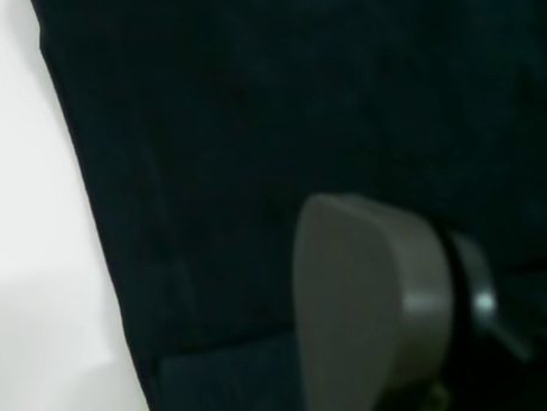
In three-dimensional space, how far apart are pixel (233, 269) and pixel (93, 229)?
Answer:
Going straight from pixel (233, 269) to pixel (93, 229) covers 0.043 m.
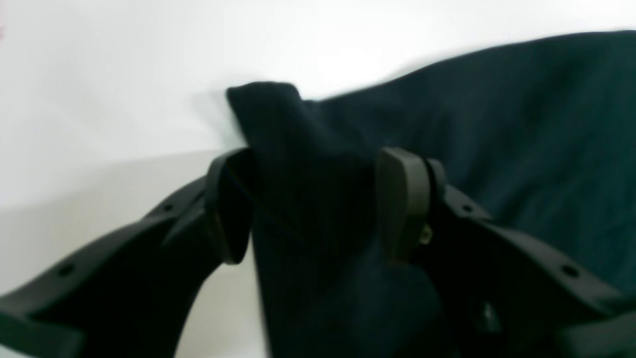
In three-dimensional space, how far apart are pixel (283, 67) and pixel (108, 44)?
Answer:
Going straight from pixel (283, 67) to pixel (108, 44) covers 0.072 m.
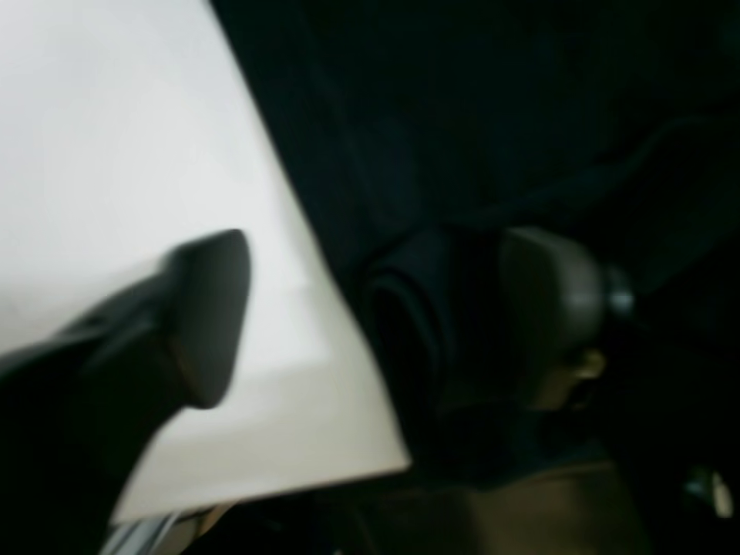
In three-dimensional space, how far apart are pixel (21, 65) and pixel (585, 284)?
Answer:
Going straight from pixel (21, 65) to pixel (585, 284) covers 0.166 m.
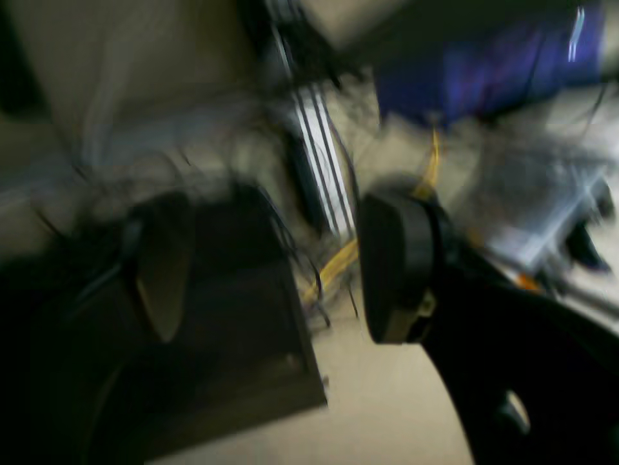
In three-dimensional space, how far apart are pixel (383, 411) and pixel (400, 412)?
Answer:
Going straight from pixel (383, 411) to pixel (400, 412) covers 0.030 m.
